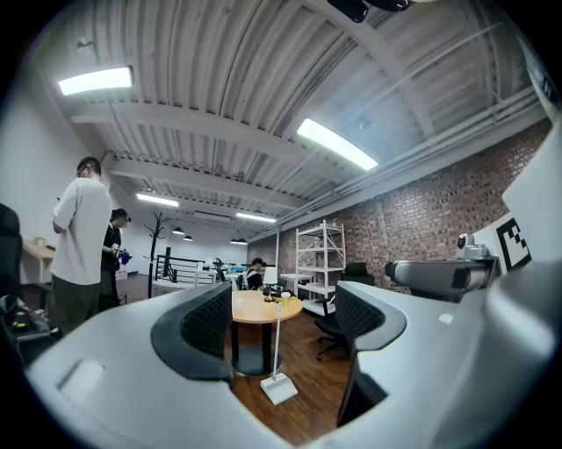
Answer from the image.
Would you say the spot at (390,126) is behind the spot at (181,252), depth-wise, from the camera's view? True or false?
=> False
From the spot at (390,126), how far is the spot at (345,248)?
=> 2.37 metres
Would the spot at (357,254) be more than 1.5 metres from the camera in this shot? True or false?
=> True
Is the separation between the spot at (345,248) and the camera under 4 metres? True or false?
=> True
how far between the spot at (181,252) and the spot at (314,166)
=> 5.82 metres
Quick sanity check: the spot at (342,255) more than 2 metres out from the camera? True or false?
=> True
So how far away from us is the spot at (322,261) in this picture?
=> 3.16 metres
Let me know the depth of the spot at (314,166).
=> 2.07 metres
